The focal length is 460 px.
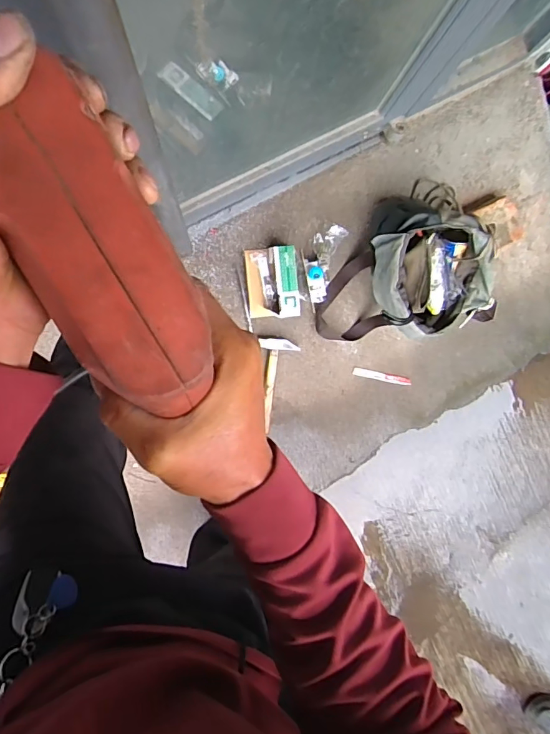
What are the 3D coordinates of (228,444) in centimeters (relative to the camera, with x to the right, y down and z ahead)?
(-2.4, 4.0, 23.6)

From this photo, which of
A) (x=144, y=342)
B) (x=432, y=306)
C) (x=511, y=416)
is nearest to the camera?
(x=144, y=342)

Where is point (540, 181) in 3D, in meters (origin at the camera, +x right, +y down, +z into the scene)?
(0.580, -0.404, 1.001)

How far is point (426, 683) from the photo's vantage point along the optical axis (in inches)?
11.20

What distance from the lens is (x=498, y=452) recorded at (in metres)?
1.176

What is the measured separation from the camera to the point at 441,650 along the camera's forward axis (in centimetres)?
117.3

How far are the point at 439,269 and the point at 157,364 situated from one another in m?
0.897

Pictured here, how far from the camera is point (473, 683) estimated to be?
1138 millimetres

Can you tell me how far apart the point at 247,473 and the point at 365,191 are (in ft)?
3.109

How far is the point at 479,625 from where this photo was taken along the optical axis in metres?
1.161

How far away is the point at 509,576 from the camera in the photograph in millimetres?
1168

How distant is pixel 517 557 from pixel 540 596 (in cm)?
9.6

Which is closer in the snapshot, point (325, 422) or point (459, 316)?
point (459, 316)

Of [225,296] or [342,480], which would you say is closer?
[225,296]

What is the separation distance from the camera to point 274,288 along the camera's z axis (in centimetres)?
105.9

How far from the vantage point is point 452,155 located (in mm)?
1021

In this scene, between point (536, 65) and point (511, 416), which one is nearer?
point (536, 65)

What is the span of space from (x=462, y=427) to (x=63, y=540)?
1.008m

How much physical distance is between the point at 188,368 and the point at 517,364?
3.829 feet

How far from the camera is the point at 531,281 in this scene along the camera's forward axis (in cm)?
107.9

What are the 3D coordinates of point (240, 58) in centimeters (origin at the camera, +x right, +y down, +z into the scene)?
(-7.3, -64.7, 96.3)

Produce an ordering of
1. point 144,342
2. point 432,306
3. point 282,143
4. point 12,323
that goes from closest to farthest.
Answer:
point 144,342 < point 12,323 < point 282,143 < point 432,306

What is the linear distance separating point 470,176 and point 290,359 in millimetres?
587
